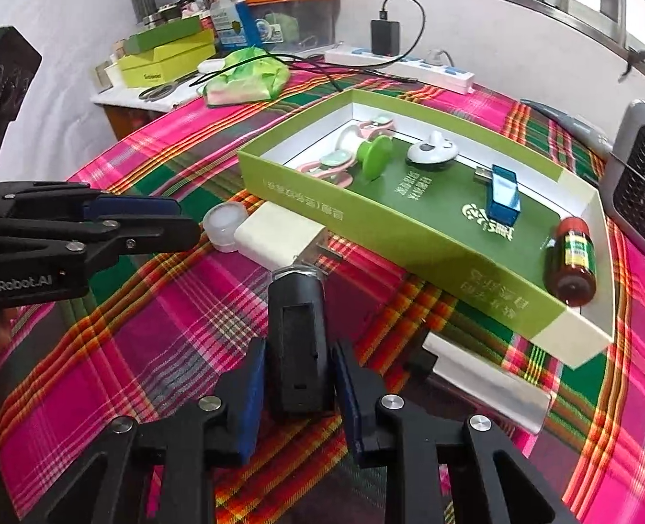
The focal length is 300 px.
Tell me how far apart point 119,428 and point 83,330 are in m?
0.120

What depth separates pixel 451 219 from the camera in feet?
0.580

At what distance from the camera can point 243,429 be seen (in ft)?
0.223

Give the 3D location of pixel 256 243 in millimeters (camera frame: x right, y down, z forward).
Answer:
(-33, -9, 145)

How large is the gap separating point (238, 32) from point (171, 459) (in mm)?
751

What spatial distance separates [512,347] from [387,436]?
0.095m

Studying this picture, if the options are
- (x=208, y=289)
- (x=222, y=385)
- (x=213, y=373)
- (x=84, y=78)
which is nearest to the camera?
(x=222, y=385)

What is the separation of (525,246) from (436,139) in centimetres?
9.9

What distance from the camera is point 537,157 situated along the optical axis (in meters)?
0.177

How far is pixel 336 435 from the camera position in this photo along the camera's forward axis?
105 mm

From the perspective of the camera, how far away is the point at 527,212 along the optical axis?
7.13 inches

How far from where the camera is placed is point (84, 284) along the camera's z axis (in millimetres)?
76

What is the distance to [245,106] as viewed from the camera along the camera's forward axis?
1.032ft

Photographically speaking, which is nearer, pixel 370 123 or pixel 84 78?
pixel 370 123

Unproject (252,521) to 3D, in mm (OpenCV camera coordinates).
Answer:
(-25, 102, 80)

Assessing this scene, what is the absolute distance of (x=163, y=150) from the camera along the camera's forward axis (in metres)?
0.263

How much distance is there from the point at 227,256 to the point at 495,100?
17.73 inches

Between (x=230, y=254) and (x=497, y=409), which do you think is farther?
(x=230, y=254)

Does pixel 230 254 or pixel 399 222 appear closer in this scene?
pixel 399 222

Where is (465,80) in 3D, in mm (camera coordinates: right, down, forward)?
(213, -262, 331)

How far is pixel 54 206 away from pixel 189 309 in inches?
4.02

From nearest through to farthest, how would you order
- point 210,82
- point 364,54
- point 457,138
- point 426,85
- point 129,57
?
point 457,138 → point 210,82 → point 426,85 → point 364,54 → point 129,57

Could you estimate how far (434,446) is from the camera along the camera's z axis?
0.059 m
